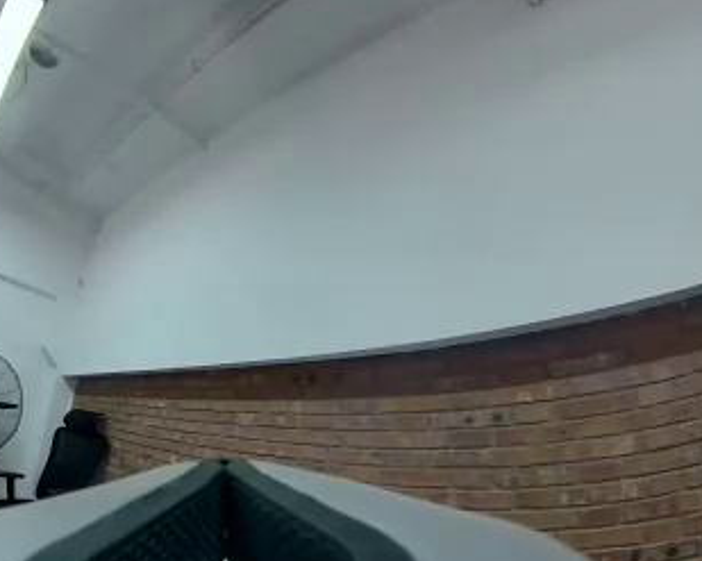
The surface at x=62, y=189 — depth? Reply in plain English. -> 2.47 metres from the camera.
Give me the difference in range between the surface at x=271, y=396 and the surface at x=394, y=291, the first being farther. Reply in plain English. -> 0.20 metres farther.
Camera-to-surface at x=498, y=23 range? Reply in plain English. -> Roughly 1.40 metres from the viewpoint.
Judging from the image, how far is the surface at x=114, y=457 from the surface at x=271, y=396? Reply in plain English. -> Estimated: 1.30 metres.
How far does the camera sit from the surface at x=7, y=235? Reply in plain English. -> Its depth is about 2.02 metres.
